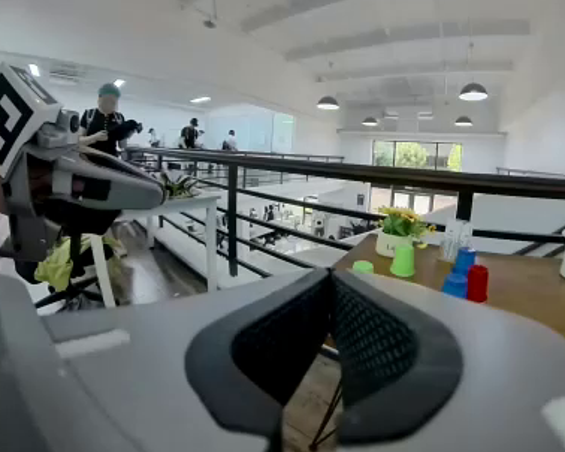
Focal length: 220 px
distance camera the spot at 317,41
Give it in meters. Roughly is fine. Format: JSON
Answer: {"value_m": 3.54}
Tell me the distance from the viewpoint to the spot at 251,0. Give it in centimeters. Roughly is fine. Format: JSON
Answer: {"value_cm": 258}
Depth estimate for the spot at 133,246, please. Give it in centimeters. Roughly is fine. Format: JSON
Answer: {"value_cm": 245}
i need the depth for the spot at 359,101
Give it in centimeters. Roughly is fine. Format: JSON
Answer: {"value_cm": 496}
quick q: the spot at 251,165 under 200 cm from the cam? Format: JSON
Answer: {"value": true}
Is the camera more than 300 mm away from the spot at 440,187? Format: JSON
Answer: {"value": true}
